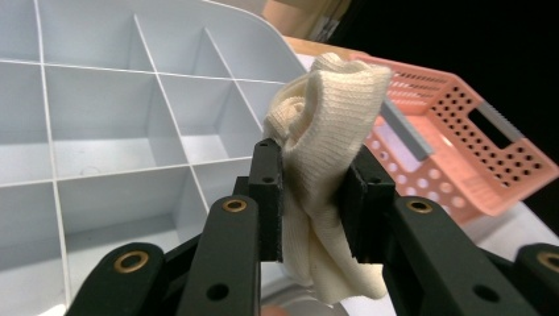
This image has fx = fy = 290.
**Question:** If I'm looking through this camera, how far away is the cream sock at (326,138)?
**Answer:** Along the camera's viewing axis, the cream sock at (326,138) is 8.0 cm out.

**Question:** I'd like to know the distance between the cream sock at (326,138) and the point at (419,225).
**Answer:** In the real scene, the cream sock at (326,138) and the point at (419,225) are separated by 3.2 cm, point to point.

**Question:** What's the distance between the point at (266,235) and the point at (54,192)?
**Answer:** The 3D distance between the point at (266,235) and the point at (54,192) comes to 10.3 cm.

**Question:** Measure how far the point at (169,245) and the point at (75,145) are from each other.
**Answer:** The Euclidean distance from the point at (169,245) to the point at (75,145) measures 9.9 cm.

